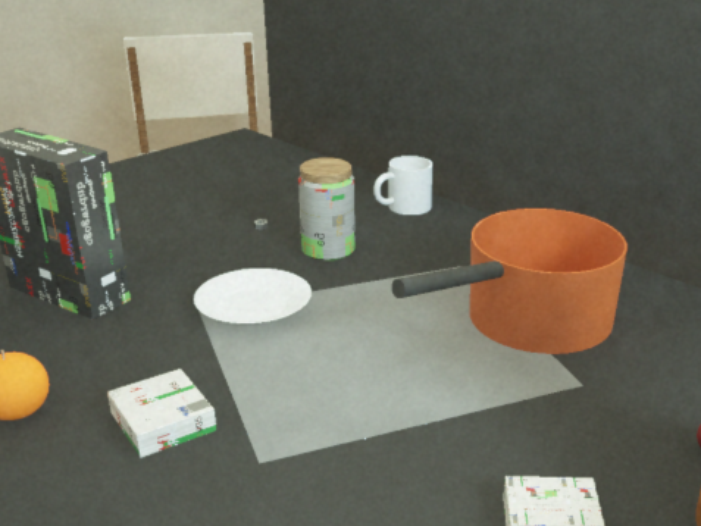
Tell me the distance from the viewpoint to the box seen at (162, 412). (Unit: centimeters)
92.9 cm.
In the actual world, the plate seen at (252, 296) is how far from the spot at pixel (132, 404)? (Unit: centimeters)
30.2 cm.
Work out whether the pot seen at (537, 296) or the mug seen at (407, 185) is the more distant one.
The mug.
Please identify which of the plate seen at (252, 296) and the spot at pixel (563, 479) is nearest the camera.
The spot at pixel (563, 479).
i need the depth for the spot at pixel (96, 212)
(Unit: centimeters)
112.7 cm.
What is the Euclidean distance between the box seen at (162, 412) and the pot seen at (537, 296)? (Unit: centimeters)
45.0 cm.
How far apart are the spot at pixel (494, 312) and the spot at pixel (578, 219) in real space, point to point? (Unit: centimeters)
20.4 cm.
